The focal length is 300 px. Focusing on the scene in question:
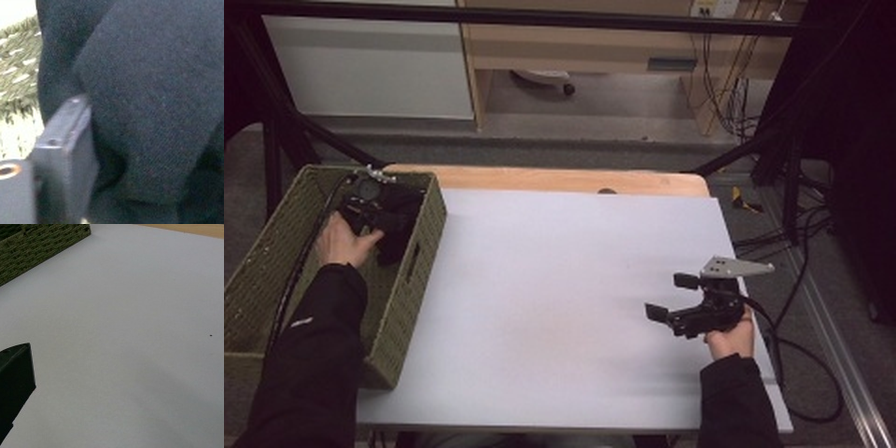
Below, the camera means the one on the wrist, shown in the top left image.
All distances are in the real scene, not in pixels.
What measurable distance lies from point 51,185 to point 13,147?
15.1 cm

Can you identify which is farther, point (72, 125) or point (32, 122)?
point (32, 122)

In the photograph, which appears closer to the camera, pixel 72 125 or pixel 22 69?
pixel 72 125

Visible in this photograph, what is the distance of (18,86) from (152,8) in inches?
5.47

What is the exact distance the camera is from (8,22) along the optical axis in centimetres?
15.3

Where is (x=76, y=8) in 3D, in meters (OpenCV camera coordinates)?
(-0.011, -0.033, 0.096)

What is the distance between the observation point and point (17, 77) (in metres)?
0.19

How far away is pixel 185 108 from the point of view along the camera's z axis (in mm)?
76

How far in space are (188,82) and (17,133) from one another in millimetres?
162

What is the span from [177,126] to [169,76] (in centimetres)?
1.3

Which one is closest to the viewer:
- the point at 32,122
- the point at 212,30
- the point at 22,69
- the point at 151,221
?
the point at 212,30

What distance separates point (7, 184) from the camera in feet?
0.21

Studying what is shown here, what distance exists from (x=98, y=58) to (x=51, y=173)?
1.25 inches

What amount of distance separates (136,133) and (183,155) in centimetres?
1.4

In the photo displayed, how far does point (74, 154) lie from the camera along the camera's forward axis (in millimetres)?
71

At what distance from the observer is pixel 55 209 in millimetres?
70

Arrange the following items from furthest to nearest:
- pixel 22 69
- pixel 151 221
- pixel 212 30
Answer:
pixel 22 69
pixel 151 221
pixel 212 30

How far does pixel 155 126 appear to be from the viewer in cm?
8.0

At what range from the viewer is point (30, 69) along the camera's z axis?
7.40 inches

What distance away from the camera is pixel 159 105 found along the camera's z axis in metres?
0.08

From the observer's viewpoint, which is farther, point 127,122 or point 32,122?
point 32,122

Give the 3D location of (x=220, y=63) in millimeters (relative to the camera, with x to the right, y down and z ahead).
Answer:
(27, -12, 73)

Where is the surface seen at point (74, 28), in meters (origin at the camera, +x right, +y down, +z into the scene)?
(-0.011, -0.025, 0.089)
